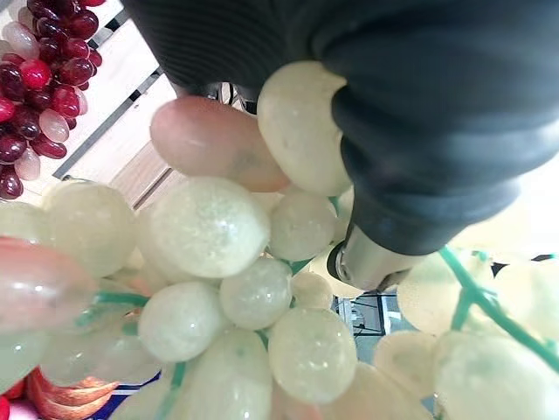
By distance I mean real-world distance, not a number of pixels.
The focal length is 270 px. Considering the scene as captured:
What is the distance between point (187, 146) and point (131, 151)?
1.310 feet

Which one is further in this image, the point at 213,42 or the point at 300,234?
the point at 300,234

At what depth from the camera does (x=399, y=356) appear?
84 mm

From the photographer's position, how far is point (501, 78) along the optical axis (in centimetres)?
4.1

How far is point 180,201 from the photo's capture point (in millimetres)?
76

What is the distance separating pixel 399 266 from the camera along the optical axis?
77mm

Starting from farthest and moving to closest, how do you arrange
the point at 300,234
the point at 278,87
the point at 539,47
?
the point at 300,234
the point at 278,87
the point at 539,47

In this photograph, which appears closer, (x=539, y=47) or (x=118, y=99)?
(x=539, y=47)

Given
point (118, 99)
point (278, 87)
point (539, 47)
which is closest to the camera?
point (539, 47)

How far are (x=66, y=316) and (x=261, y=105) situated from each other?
3.20 inches

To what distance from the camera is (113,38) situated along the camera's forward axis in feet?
1.023

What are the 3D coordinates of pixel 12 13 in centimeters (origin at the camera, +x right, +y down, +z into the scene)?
(-24.0, -18.9, 23.2)

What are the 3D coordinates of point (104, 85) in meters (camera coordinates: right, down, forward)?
(-0.220, -0.173, 0.333)

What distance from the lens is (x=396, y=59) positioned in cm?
4.4

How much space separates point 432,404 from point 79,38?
0.367 meters

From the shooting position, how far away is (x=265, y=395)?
7.6 cm

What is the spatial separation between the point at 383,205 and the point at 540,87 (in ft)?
0.101

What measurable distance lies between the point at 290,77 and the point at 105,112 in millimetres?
390

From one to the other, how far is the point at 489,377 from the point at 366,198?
5.6 centimetres

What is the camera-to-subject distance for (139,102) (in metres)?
0.379

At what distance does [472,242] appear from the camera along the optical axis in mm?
91

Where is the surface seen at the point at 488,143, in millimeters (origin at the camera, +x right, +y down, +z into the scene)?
(35, -14, 47)

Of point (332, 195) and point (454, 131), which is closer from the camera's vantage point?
point (454, 131)
